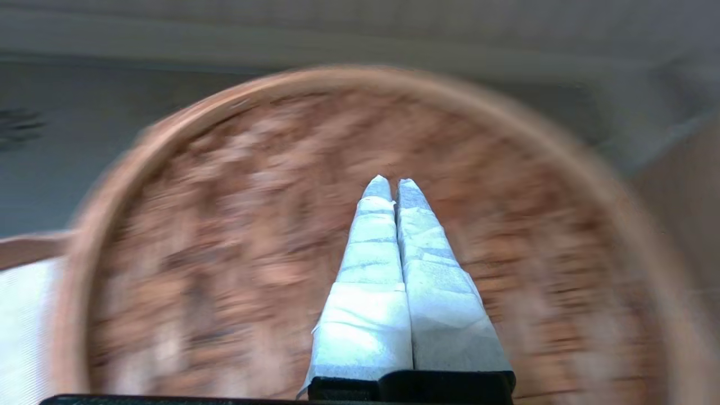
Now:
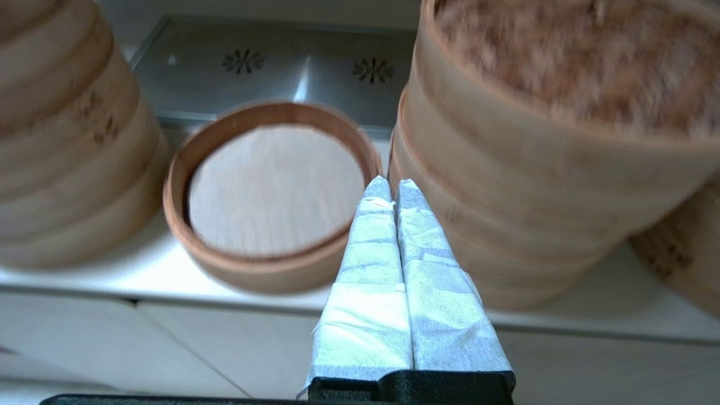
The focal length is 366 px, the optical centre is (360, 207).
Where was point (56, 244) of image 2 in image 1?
out of view
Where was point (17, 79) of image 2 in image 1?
out of view
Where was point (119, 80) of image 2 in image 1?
out of view
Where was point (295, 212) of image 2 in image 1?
out of view
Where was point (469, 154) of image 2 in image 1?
out of view
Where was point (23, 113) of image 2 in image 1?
out of view
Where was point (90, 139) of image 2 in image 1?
out of view
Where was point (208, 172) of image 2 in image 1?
out of view
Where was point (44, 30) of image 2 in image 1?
out of view
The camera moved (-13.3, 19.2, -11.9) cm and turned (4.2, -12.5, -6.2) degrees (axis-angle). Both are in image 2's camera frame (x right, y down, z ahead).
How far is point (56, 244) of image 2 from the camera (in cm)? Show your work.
In image 1: out of view, so can't triangulate
Depth by eye ≈ 41.8 cm
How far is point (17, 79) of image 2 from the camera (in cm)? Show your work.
In image 1: out of view, so can't triangulate
Depth by eye ≈ 29.4 cm
